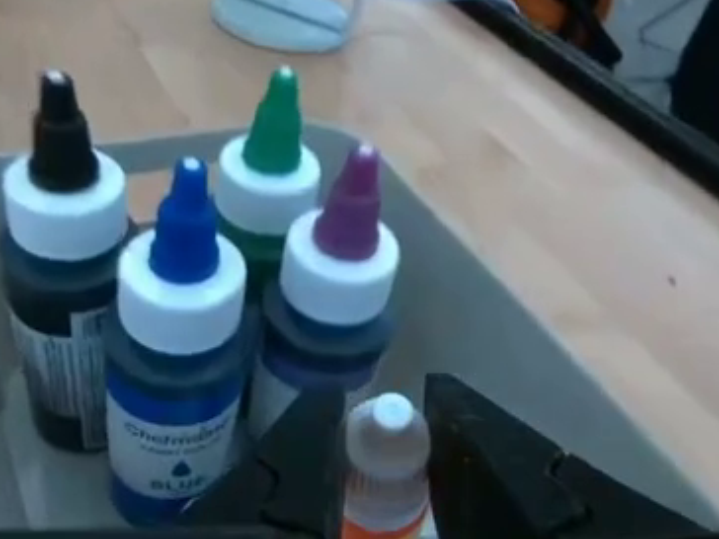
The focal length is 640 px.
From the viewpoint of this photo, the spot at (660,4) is 147 inches away.
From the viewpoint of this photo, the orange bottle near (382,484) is 4 inches away.
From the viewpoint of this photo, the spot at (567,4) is 104 inches away.
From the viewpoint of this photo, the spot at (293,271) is 6 inches away.
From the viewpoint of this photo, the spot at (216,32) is 18 inches away.
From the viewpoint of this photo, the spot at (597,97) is 19 inches away.
